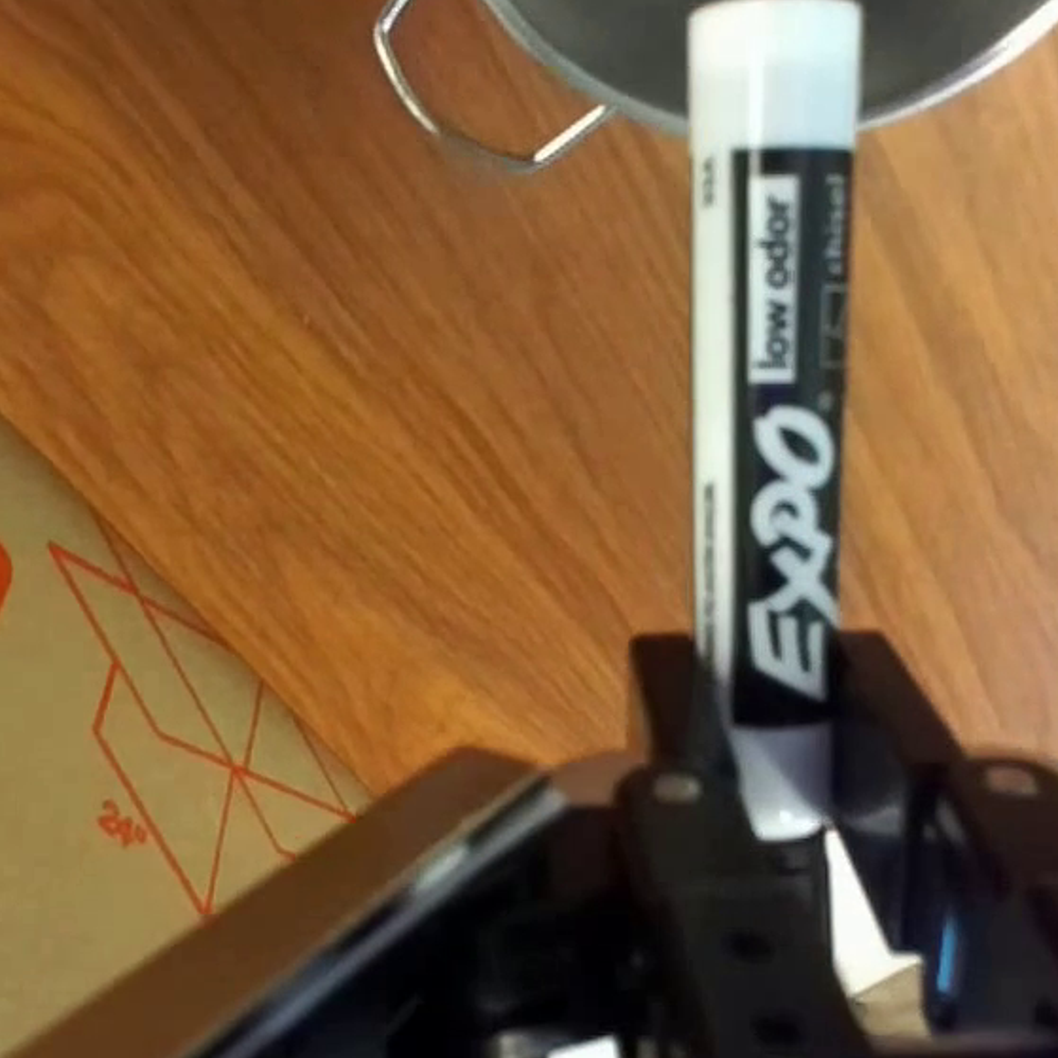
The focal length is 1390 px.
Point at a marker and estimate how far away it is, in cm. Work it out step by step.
Location: (769, 38)
Opposite edges: (693, 417), (841, 417)
Size in the image = 841 - 693 = 148 px
Real size: about 1.7 cm
Distance from the camera = focal length * real size / size in the image = 1390 * 1.7 / 148 = 16.0 cm
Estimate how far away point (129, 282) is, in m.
0.292
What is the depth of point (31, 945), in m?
0.279
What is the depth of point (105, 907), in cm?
30.2
